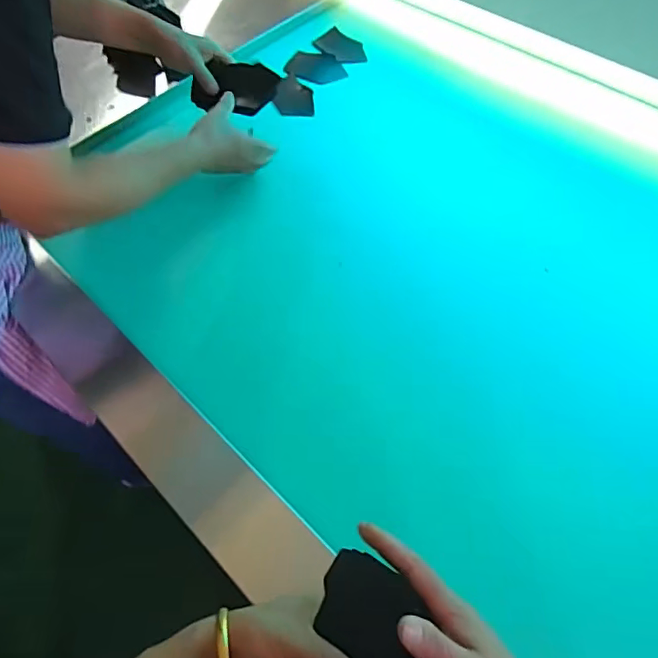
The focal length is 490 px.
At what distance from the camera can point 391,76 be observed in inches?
41.30

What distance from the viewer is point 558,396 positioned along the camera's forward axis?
836mm

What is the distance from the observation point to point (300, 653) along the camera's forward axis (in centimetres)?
34.8

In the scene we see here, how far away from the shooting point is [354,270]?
95.1 centimetres

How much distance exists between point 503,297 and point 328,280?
1.071 feet

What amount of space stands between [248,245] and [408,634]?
706 mm

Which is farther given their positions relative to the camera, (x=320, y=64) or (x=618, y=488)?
(x=320, y=64)

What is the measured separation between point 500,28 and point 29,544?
1.905 m

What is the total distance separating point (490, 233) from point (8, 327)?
0.817 metres

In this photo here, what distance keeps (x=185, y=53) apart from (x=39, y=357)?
0.575 m

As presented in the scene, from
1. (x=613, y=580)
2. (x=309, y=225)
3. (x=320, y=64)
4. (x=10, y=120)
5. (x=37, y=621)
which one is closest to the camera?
(x=10, y=120)

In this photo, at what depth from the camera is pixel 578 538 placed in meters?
0.755

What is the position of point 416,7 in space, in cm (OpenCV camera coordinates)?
(21.1, -77.3, 117.4)

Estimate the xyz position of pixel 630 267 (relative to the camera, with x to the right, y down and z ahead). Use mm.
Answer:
(506, -104, 818)

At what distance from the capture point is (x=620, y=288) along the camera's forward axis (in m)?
0.823

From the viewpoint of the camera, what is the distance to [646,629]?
2.090 ft

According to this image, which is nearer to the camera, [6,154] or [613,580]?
[6,154]

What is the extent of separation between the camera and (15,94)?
1.575 feet

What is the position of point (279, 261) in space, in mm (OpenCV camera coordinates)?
(-94, -128, 919)

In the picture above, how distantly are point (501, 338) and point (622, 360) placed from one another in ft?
0.632

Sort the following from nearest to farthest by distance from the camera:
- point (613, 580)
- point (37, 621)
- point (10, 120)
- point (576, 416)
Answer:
point (10, 120) < point (613, 580) < point (576, 416) < point (37, 621)

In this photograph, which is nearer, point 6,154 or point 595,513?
point 6,154

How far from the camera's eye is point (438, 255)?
93.3 centimetres
